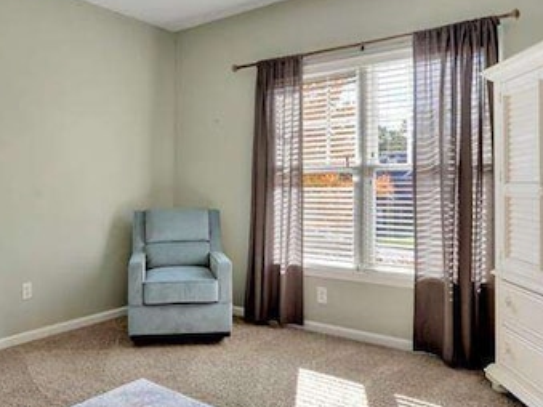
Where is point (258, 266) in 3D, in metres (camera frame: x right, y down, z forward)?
(-0.13, 0.53, 3.93)

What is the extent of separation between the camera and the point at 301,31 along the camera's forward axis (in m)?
3.81

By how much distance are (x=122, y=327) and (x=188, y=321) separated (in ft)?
2.44

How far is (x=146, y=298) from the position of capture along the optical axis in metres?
3.26

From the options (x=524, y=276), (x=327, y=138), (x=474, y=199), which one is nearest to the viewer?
(x=524, y=276)

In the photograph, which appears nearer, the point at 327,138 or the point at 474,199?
the point at 474,199

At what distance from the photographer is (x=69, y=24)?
3553 mm

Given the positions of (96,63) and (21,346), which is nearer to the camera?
(21,346)

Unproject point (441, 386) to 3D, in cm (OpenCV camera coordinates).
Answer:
(96, 106, 281)

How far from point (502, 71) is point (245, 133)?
81.0 inches

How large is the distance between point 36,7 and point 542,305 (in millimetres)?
3773

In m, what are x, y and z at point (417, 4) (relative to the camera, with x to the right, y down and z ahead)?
(1.00, -1.39, 3.33)

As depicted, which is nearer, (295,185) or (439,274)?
(439,274)

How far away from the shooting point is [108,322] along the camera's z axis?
3833mm

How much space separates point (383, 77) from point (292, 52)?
81 centimetres

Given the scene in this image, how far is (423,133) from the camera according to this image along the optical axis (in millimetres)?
3247

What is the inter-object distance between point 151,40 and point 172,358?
2.90 meters

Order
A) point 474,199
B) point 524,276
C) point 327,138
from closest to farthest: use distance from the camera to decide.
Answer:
point 524,276
point 474,199
point 327,138

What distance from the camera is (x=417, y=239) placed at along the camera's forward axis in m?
3.28

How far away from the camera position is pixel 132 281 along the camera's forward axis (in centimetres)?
326

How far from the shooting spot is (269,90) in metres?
3.86

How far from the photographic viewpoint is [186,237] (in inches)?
155

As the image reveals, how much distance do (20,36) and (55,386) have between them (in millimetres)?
2456
